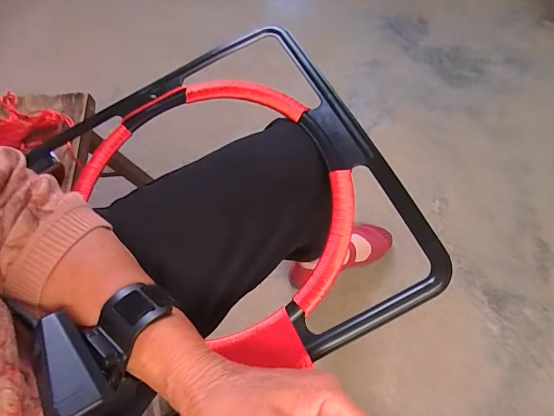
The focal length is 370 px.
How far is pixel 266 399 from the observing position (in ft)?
0.647

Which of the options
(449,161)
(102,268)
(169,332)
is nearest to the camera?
(169,332)

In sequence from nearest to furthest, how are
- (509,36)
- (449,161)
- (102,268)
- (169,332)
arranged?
(169,332) → (102,268) → (449,161) → (509,36)

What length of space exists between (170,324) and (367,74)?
114.6 cm

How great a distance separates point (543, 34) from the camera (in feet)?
3.665

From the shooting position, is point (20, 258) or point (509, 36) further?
point (509, 36)

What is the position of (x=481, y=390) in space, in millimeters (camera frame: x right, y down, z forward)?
(413, 369, 716)

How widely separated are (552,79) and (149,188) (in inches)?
46.06

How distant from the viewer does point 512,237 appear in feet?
2.813

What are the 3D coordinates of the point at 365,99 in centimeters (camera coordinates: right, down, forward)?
(26.1, -31.5, 111.8)

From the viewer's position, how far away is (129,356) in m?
0.231

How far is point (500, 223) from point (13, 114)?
1042 millimetres

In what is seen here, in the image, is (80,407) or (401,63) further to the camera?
(401,63)

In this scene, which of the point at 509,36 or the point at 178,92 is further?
the point at 509,36

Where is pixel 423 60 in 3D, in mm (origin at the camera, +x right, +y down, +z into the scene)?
(434, -430, 1129)

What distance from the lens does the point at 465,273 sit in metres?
0.829

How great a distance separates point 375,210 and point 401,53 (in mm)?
577

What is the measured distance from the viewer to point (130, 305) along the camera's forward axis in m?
0.240

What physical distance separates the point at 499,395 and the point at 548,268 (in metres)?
0.310

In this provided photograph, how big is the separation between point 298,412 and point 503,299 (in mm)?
774

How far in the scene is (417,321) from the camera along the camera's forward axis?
2.578 ft

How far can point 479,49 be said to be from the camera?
1.133 meters

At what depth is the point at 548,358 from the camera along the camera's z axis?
2.388 ft
